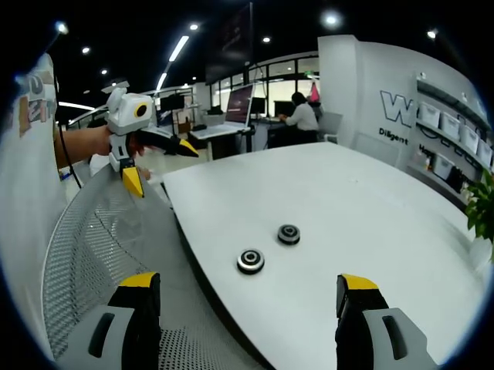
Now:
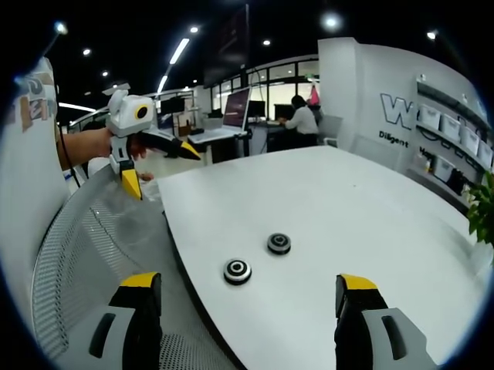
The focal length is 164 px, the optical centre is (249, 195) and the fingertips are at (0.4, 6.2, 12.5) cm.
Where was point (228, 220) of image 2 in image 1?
[237, 213]
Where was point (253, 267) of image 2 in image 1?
[265, 257]
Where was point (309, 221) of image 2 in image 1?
[315, 214]
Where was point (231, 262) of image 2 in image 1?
[244, 252]
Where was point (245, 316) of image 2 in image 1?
[260, 305]
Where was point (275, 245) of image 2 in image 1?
[286, 236]
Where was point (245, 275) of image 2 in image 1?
[258, 265]
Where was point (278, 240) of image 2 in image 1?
[288, 231]
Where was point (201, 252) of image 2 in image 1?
[212, 244]
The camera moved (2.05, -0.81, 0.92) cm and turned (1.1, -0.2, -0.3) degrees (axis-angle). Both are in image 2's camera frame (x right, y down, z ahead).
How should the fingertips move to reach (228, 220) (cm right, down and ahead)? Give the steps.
Same point in image 1: (237, 213)
Lens distortion: small
Corrected for the turn = (237, 213) rotated by (-1.1, 0.2, 0.3) degrees = (237, 216)
Parallax in x = 237 - 228 = 9 px, too small to triangulate
Depth by eye ≈ 36.0 cm
Right of the camera ≈ -4.5 cm
Down from the camera ≈ 5.6 cm
From the fingertips = (right, down, depth) - fingertips = (-4.5, 5.6, 36.0) - (0.4, 6.2, 12.5) = (-4.9, -0.6, 23.5) cm
If I closed now, would that point be between the fingertips? no
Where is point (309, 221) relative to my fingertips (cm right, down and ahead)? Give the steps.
Same point in image 1: (315, 214)
Lens distortion: small
Corrected for the turn = (315, 214) rotated by (-1.1, 0.2, 0.3) degrees = (316, 218)
Parallax in x = 316 - 309 = 7 px, too small to triangulate
Depth by eye ≈ 35.5 cm
Right of the camera ≈ 13.8 cm
Down from the camera ≈ 6.0 cm
From the fingertips = (right, down, depth) - fingertips = (13.8, 6.0, 35.5) - (0.4, 6.2, 12.5) = (13.4, -0.2, 23.0) cm
If I closed now, would that point be between the fingertips? no
